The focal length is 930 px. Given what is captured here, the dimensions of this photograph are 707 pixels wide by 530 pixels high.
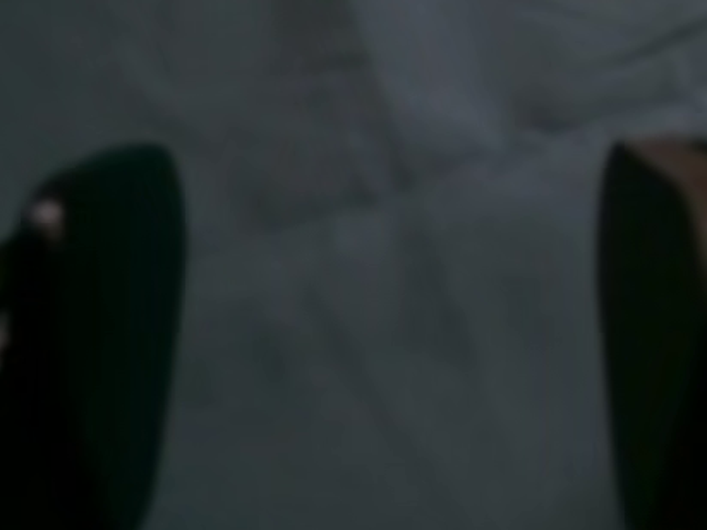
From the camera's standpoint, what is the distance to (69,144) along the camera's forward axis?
0.831 ft

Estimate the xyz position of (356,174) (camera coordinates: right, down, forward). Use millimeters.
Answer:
(1, -23, 235)

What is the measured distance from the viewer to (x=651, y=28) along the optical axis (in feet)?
0.77

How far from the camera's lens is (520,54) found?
0.782 ft

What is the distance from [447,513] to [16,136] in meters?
0.15

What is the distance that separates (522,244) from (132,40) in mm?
121

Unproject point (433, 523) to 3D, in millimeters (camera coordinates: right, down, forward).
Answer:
(18, 57, 202)

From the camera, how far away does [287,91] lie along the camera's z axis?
0.25m

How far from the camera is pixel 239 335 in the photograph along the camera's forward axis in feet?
0.74

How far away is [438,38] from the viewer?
0.802 feet

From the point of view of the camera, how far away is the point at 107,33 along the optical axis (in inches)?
10.37

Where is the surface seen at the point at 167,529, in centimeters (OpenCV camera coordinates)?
(-4.2, 6.0, 21.3)

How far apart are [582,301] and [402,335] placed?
43 mm

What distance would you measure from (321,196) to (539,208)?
0.177 feet

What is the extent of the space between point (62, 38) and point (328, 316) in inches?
4.45

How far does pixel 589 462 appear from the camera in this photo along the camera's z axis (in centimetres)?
20.1

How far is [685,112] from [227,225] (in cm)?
11.7

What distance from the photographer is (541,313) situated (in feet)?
0.70
